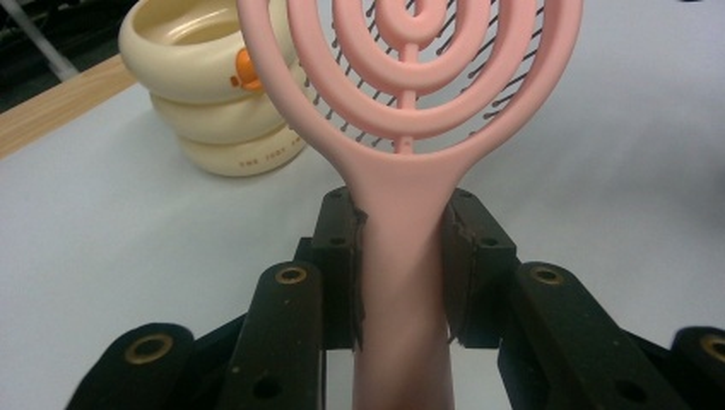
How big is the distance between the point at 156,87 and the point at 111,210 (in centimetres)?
10.5

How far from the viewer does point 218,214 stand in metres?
0.246

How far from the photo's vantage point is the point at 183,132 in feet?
0.745

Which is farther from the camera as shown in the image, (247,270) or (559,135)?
(559,135)

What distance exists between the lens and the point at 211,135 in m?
0.222

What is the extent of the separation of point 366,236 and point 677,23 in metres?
0.432

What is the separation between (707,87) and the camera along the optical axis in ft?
0.955

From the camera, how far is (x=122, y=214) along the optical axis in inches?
9.87

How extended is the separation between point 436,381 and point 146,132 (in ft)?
0.992

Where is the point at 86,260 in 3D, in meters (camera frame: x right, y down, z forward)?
(-0.173, 0.035, 0.232)

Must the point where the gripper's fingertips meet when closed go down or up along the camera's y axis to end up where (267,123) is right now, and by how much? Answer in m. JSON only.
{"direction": "up", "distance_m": 0.056}

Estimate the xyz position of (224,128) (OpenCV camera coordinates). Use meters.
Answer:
(-0.080, -0.045, 0.219)

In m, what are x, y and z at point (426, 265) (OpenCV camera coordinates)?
(0.013, 0.012, 0.076)

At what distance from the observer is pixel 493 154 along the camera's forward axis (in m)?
0.263

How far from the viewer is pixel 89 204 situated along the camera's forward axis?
25.7cm

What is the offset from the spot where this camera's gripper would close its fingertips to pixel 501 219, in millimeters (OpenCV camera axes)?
(78, 3, 121)

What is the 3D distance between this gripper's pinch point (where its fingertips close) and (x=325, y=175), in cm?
15.4

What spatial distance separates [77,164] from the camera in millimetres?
279

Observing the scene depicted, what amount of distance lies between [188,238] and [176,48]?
114 millimetres

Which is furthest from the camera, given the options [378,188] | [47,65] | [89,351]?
[47,65]

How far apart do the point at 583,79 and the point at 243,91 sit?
0.889 ft

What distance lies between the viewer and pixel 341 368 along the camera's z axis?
0.189 meters

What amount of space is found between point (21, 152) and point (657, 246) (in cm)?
45.5

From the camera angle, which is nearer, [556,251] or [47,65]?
[556,251]

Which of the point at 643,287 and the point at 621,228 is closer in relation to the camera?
the point at 643,287

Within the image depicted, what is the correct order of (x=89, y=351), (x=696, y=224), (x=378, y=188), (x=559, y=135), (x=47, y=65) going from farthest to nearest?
(x=47, y=65) → (x=559, y=135) → (x=696, y=224) → (x=89, y=351) → (x=378, y=188)

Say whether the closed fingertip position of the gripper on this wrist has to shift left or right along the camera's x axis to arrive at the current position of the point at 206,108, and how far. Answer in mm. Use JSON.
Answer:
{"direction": "left", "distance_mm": 99}
